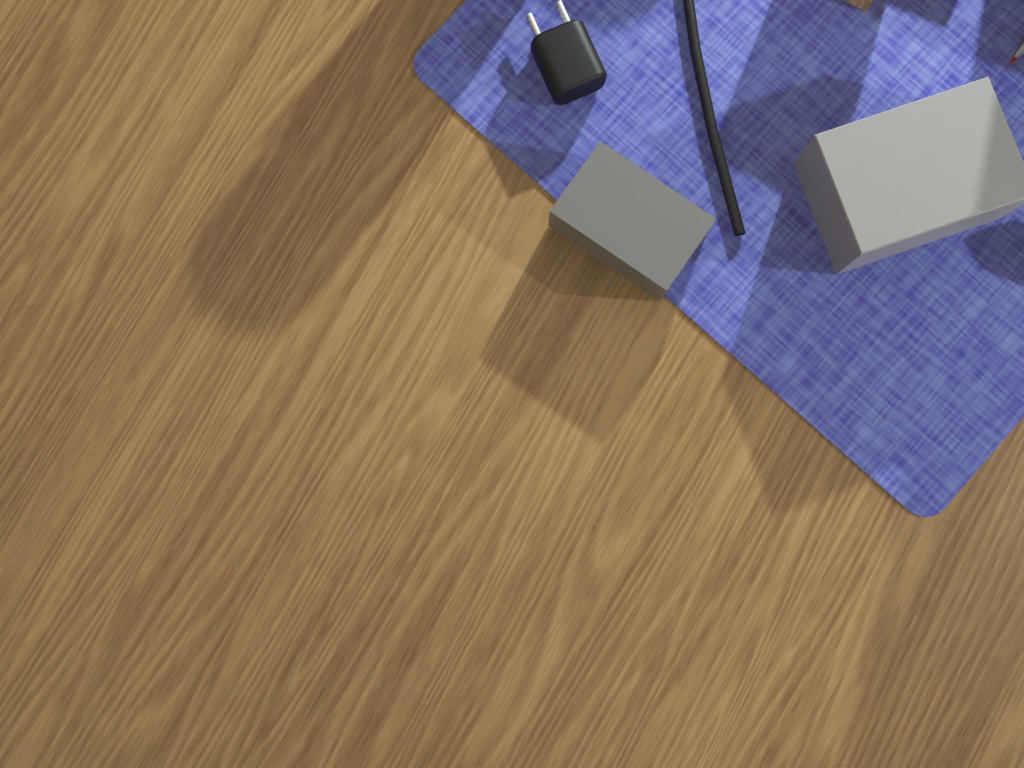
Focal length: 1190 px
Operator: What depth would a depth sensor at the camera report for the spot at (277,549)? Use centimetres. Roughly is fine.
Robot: 67
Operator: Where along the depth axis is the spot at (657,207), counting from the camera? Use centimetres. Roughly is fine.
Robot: 66
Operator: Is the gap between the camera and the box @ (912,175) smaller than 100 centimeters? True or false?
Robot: True
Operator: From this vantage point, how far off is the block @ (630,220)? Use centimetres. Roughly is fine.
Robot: 66
